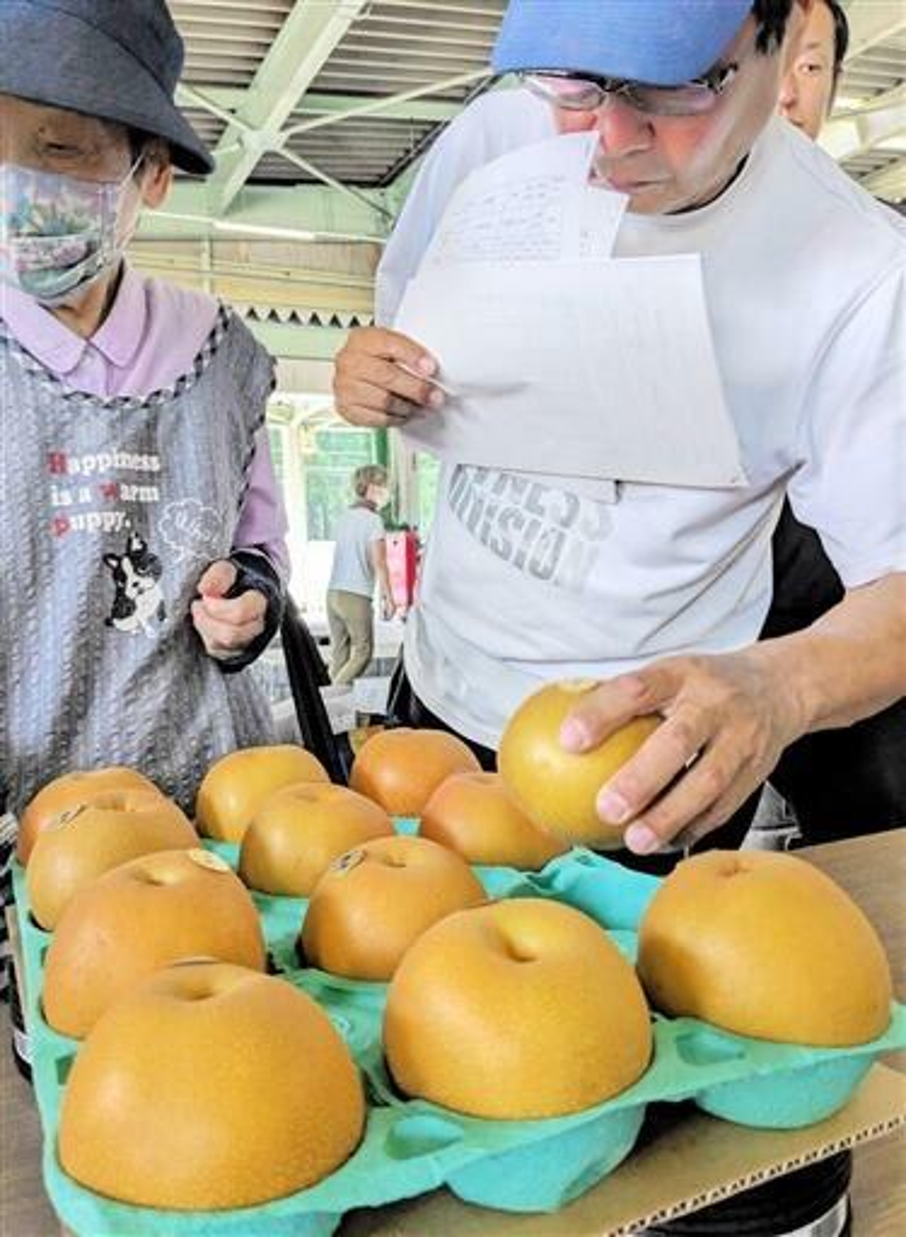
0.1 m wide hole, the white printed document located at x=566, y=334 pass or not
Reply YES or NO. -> NO
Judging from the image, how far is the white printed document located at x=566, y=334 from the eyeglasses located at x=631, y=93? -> 0.2 m
